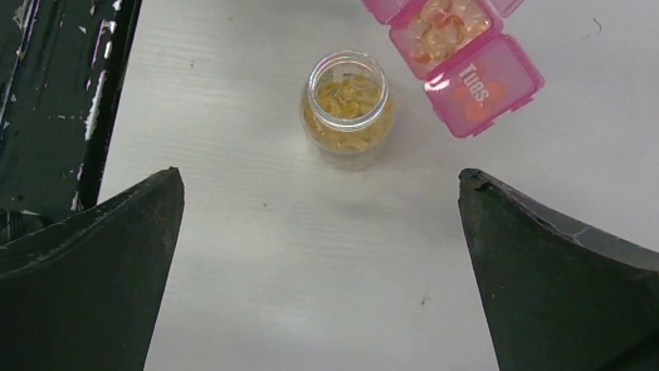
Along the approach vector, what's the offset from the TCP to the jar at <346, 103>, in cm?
approximately 7.2 centimetres
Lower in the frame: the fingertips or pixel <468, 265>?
pixel <468, 265>
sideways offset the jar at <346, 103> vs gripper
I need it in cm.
right by 1.2 centimetres
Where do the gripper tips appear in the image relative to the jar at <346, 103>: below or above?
below
